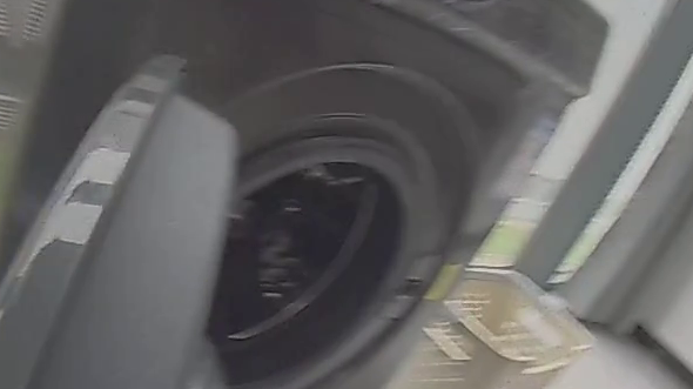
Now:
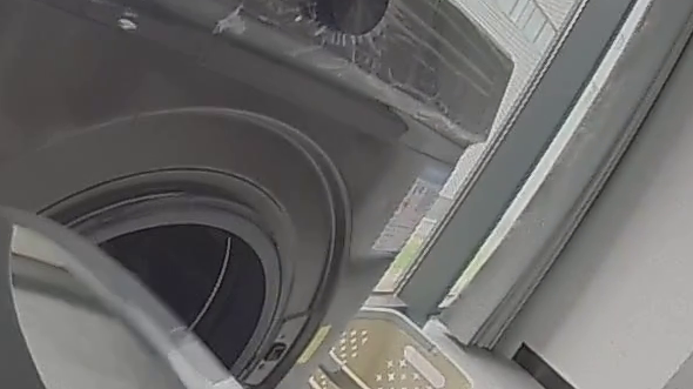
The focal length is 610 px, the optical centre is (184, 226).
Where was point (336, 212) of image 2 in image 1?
[464, 155]
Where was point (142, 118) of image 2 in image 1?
[316, 71]
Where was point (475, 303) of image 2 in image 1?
[591, 277]
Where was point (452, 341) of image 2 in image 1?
[570, 313]
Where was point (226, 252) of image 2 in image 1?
[369, 193]
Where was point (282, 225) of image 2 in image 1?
[420, 164]
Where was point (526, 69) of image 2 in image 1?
[635, 37]
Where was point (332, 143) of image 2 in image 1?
[461, 95]
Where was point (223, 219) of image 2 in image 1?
[371, 157]
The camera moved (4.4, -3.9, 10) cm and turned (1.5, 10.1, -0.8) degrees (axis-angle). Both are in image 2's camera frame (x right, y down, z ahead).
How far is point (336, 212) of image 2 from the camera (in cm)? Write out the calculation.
Match in image 1: (464, 155)
Lens distortion: too large to triangulate
Estimated depth ≈ 51.3 cm
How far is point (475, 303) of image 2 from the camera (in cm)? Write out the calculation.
Match in image 1: (591, 277)
Lens distortion: too large to triangulate
Estimated depth ≈ 227.4 cm
